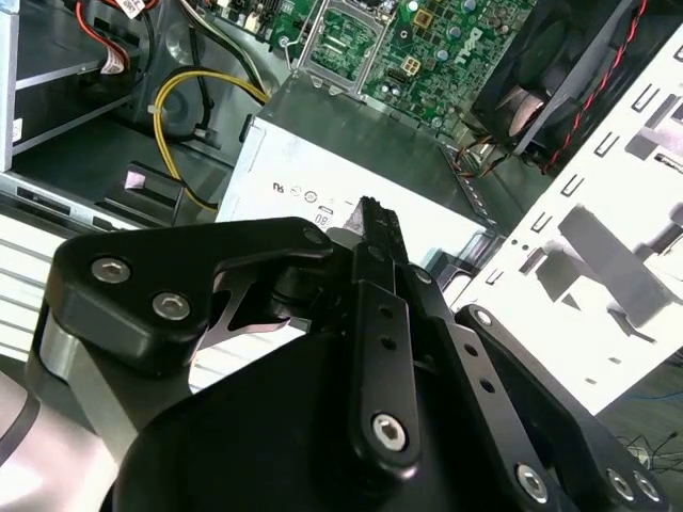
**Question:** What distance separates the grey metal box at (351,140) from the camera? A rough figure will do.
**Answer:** The depth of the grey metal box at (351,140) is 24 centimeters.

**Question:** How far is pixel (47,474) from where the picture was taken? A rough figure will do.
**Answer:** Pixel (47,474) lies at roughly 38 centimeters from the camera.

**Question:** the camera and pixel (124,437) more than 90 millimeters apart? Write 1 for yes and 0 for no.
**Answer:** 0

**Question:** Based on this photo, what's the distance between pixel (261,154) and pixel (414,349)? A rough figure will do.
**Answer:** Taking depth into account, pixel (261,154) and pixel (414,349) are 14 centimeters apart.

